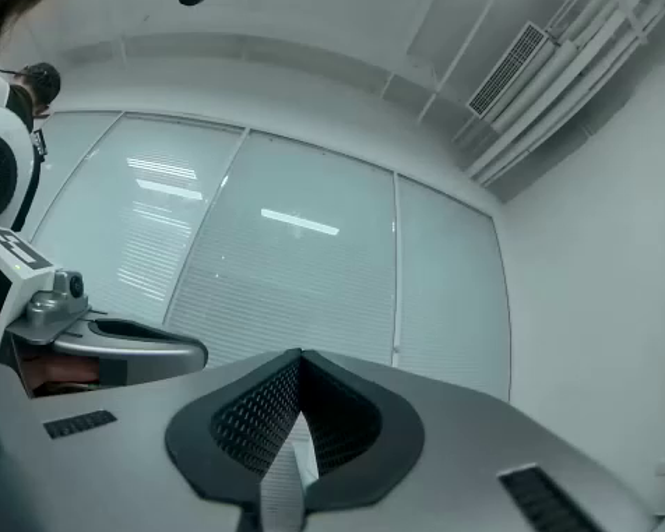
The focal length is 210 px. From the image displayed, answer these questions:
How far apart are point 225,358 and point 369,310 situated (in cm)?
68.1

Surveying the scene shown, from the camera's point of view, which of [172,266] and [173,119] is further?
[173,119]

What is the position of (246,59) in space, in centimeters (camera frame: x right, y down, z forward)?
(-76.1, -198.1, 136.2)

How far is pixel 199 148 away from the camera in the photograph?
3.192ft

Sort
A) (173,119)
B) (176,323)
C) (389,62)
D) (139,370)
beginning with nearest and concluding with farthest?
(139,370) → (176,323) → (173,119) → (389,62)

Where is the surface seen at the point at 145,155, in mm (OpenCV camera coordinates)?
(-1080, -636, 845)

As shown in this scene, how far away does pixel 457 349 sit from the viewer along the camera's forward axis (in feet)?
3.745

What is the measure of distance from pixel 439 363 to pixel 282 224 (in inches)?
44.03

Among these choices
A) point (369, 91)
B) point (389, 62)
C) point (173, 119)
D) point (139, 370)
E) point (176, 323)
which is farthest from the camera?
point (369, 91)

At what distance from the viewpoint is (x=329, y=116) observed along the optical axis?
1377mm

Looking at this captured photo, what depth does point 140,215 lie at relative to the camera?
764 millimetres

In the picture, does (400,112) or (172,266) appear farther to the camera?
(400,112)

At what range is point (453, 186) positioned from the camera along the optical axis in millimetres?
1584

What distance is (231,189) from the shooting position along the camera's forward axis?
970 mm

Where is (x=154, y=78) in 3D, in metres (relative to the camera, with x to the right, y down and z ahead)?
(-1.472, -1.589, 0.993)

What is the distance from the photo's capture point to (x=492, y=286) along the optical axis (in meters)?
1.404

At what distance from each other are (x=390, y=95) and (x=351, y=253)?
1.812m

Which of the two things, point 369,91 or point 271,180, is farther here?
point 369,91

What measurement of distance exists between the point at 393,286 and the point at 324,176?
743 millimetres

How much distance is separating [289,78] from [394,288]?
1.901 meters

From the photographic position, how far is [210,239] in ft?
2.829

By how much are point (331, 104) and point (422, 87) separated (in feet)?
2.897

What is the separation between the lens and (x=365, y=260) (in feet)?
3.648
